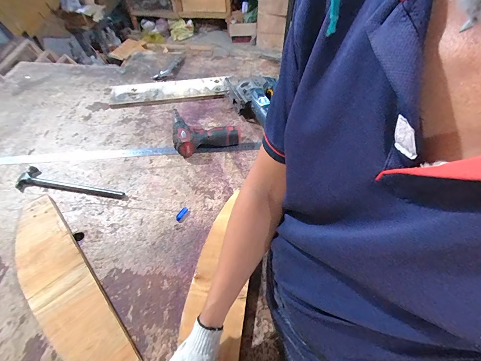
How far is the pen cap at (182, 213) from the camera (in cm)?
67.0
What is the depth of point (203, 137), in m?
0.780
